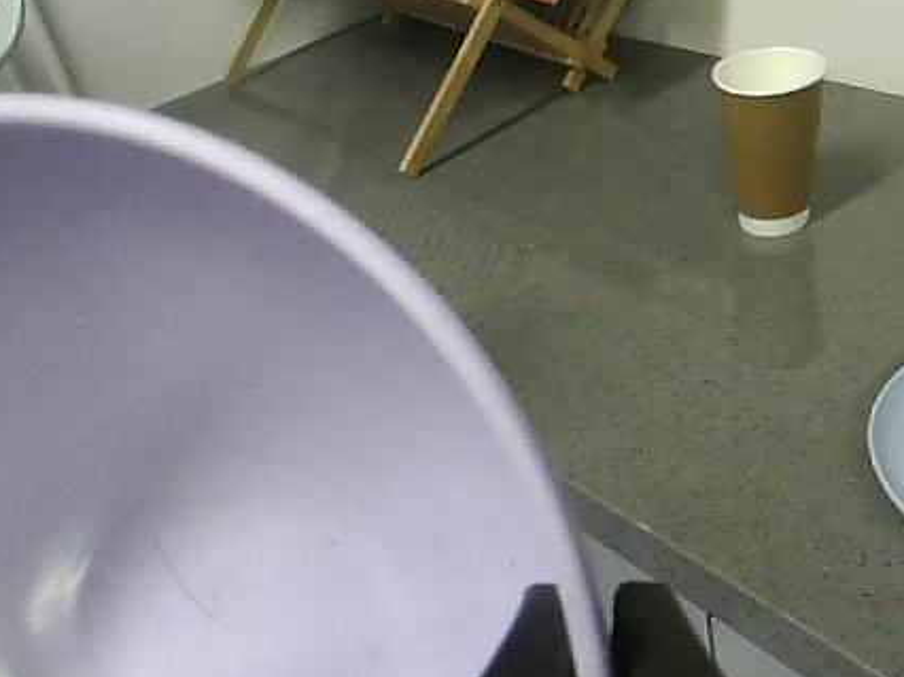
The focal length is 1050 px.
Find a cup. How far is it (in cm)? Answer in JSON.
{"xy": [769, 85], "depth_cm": 85.7}
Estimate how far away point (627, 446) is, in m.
0.690
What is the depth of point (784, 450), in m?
0.665
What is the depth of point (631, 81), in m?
1.178
